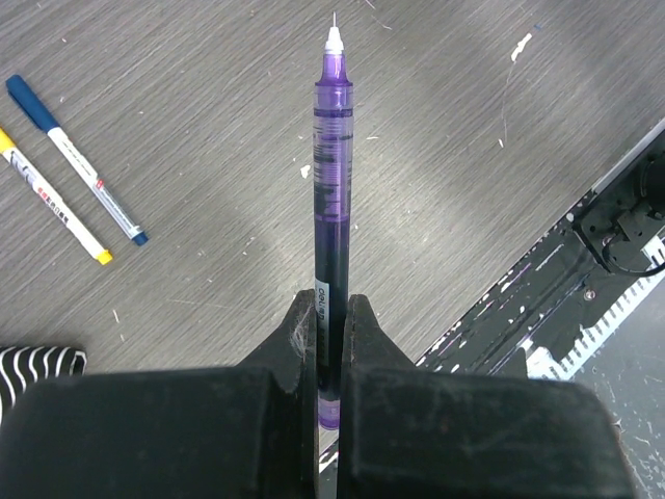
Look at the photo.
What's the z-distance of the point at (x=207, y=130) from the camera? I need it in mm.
316 mm
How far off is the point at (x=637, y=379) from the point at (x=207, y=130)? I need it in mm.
483 mm
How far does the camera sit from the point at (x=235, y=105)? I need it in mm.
319 mm
